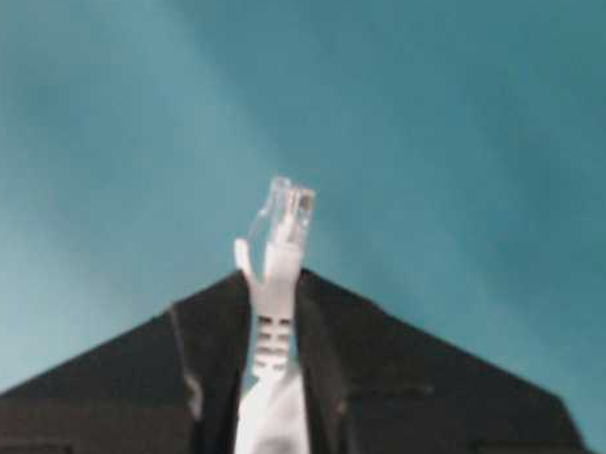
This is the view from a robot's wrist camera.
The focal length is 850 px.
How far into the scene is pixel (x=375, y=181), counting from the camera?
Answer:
About 23.4 centimeters.
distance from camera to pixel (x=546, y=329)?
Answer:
About 22.9 centimeters.
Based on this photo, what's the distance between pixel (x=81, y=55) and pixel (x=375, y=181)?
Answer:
About 9.1 centimeters.
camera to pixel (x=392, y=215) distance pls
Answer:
About 23.3 centimeters.
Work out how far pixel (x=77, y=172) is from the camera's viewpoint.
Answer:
About 24.2 centimeters.
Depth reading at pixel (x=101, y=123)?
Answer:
About 24.2 centimeters.
